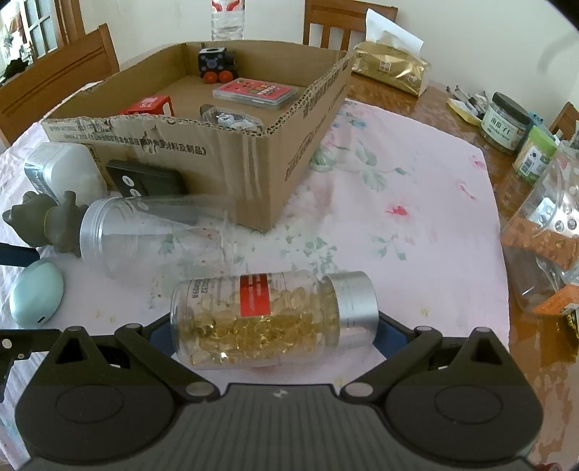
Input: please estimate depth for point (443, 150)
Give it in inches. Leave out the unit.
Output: 10.1
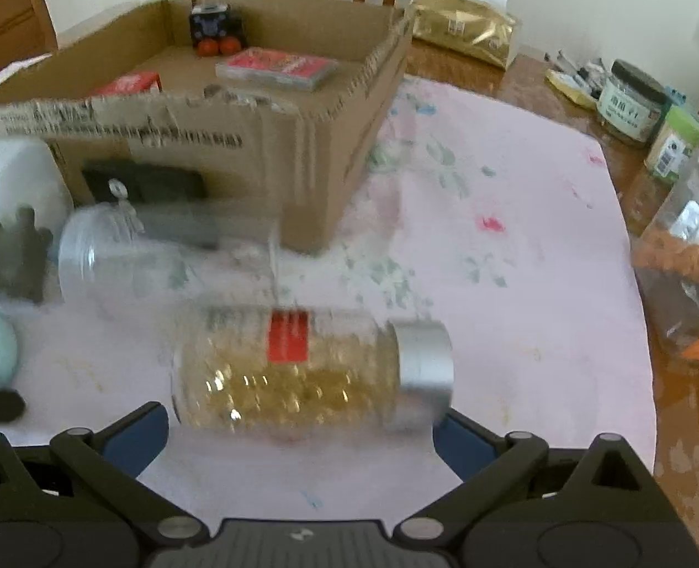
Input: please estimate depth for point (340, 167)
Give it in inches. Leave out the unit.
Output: 6.9
